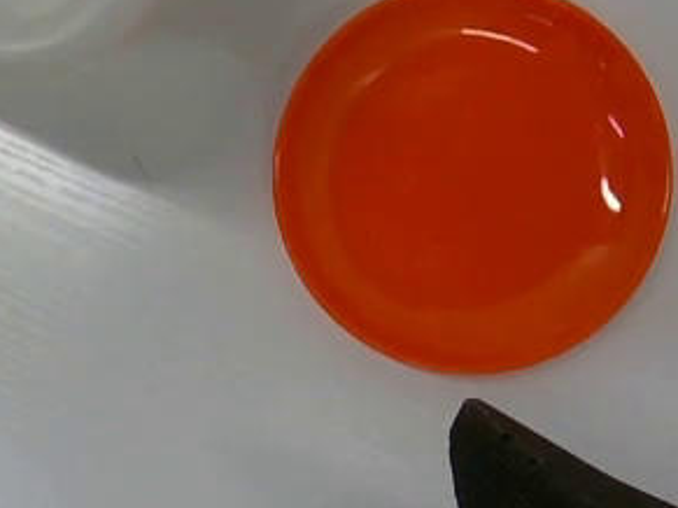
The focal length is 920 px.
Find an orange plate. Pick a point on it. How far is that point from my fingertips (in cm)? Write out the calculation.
Where the fingertips would meet: pixel (182, 417), depth ≈ 14.9 cm
Orange plate: pixel (474, 164), depth ≈ 35.7 cm
Forward = object depth − fingertip depth = 35.7 − 14.9 = 20.8 cm
Right of the fingertips ≈ 10.6 cm
Down from the fingertips ≈ -7.2 cm
Total distance = √(forward² + right² + down²) = √(20.8² + 10.6² + (-7.2)²) = 24.4 cm
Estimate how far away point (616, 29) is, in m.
0.36
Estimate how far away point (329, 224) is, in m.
0.36
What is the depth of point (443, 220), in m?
0.36
